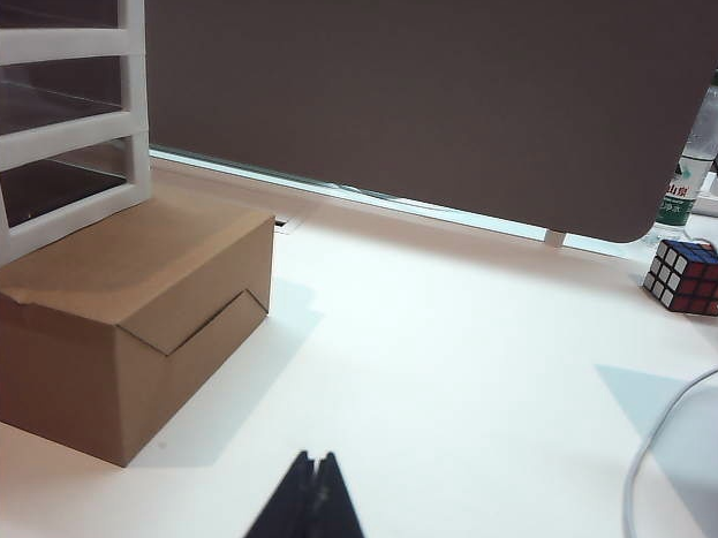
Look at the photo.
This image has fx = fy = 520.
distance from camera to the spot at pixel (x=423, y=39):
22.8 inches
d(the box at (x=130, y=308), the bottle at (x=695, y=168)):
27.6 inches
the bottle at (x=695, y=168) camera range:
26.5 inches
camera-to-box at (x=130, y=308) distance:
10.2 inches
less depth (the spot at pixel (x=395, y=417) vs the spot at pixel (x=199, y=92)):
the spot at pixel (x=395, y=417)
the spot at pixel (x=478, y=236) depth (from camera):
25.7 inches
depth of the spot at pixel (x=483, y=438):
13.4 inches
